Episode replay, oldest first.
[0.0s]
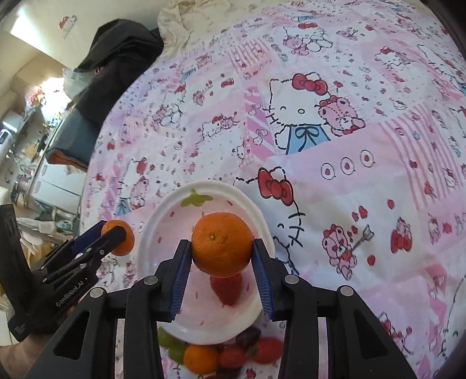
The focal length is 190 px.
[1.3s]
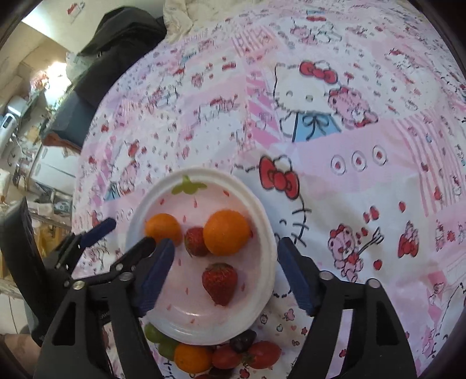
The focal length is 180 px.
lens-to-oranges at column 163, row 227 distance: 18.4 cm
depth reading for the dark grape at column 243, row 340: 12.0 cm
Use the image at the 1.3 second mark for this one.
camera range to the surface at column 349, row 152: 13.0 cm
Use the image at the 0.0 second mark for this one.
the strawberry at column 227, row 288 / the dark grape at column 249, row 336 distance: 5.5 cm
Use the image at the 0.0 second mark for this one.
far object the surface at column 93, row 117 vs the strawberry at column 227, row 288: The surface at column 93, row 117
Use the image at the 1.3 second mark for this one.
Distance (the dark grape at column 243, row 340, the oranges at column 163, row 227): 14.0 cm
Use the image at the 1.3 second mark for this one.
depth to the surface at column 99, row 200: 28.5 cm
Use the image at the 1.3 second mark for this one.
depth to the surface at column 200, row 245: 16.8 cm
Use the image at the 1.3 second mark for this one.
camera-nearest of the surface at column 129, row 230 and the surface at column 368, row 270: The surface at column 368, row 270
